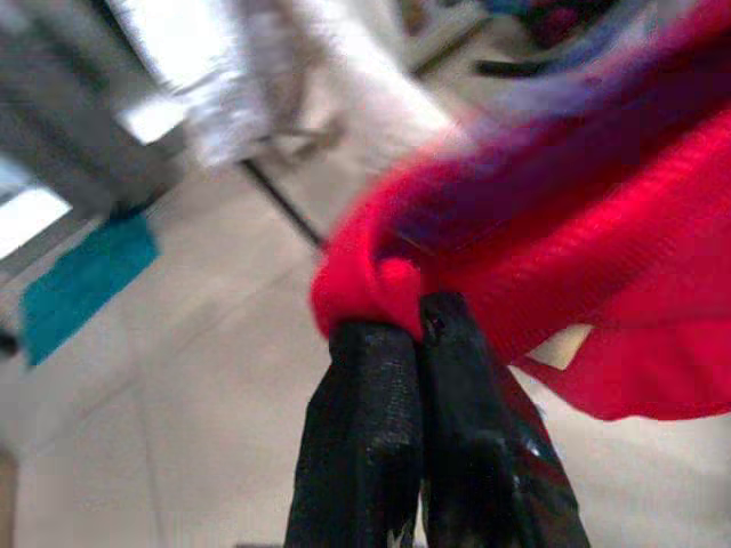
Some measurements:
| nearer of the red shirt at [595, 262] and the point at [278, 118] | the red shirt at [595, 262] |
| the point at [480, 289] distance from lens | 90 mm |
